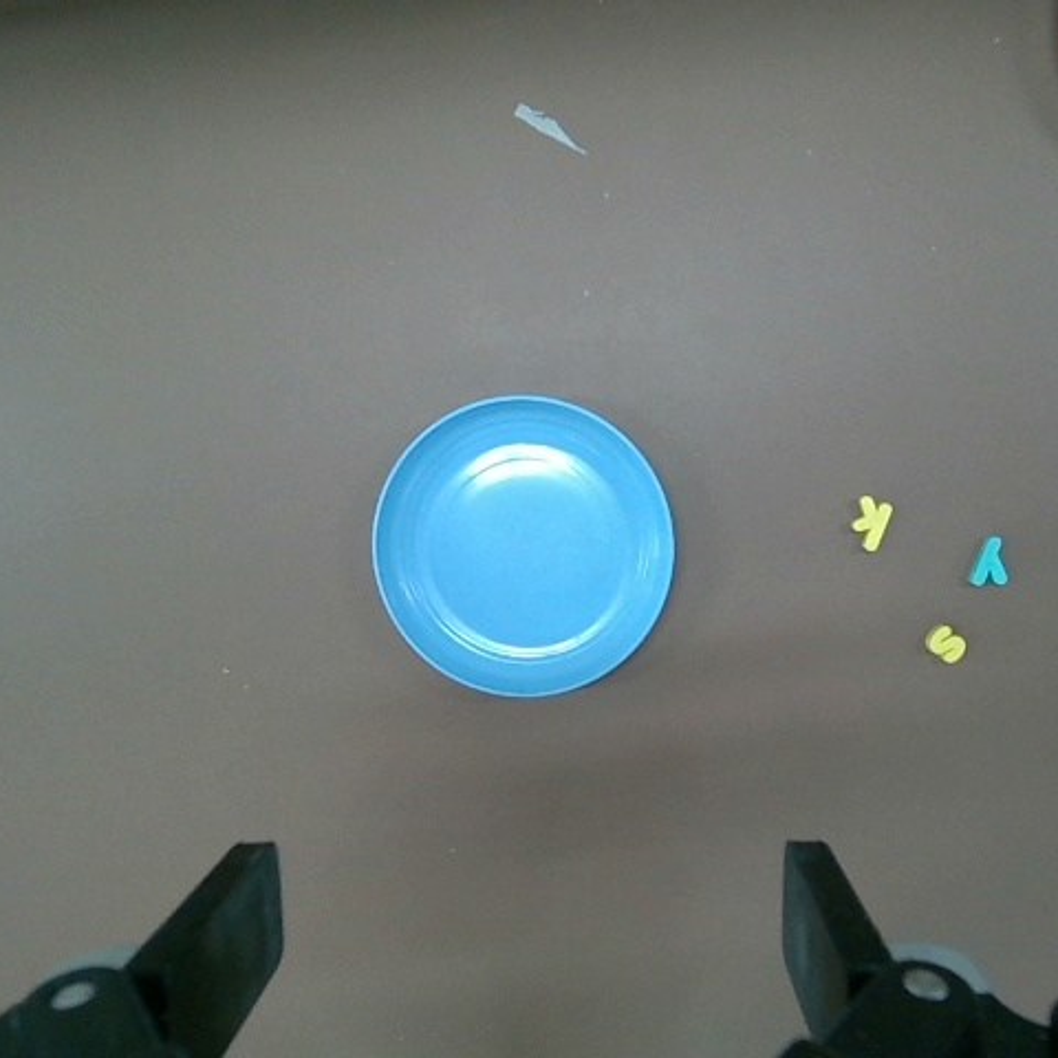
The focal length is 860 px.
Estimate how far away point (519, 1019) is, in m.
0.605
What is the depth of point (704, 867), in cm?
59.3
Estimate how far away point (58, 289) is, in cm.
57.6
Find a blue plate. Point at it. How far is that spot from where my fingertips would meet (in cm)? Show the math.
Where the fingertips would meet: at (535, 861), depth: about 16.4 cm
Blue plate: at (525, 549), depth: about 57.4 cm
Forward = object depth - fingertip depth = 57.4 - 16.4 = 41.0 cm
Right of the fingertips: about -3.2 cm
Down from the fingertips: about -5.5 cm
Straight-line distance = sqrt(forward^2 + right^2 + down^2) = sqrt(41.0^2 + (-3.2)^2 + (-5.5)^2) = 41.5 cm
